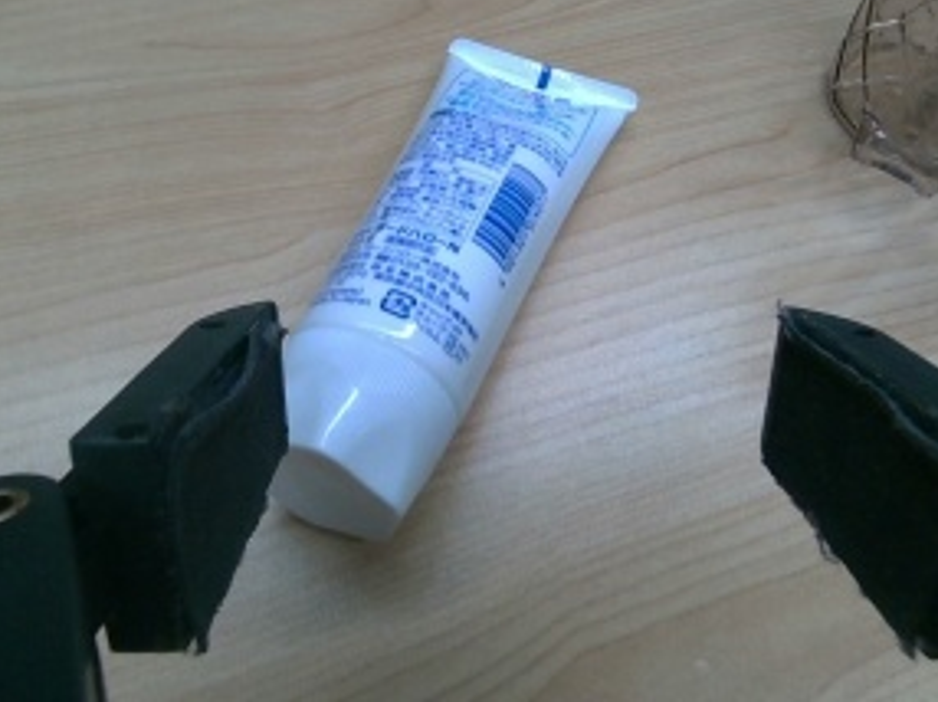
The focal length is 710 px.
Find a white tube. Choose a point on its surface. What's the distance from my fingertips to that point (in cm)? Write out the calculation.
Where the fingertips would meet: at (520, 356), depth ≈ 11.4 cm
White tube: at (398, 332), depth ≈ 13.7 cm
Forward = object depth − fingertip depth = 13.7 − 11.4 = 2.3 cm
Right of the fingertips ≈ -2.1 cm
Down from the fingertips ≈ -0.3 cm
Distance = √(forward² + right² + down²) = √(2.3² + (-2.1)² + (-0.3)²) = 3.1 cm
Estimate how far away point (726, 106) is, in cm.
23.4
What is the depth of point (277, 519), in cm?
15.4
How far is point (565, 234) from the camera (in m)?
0.20
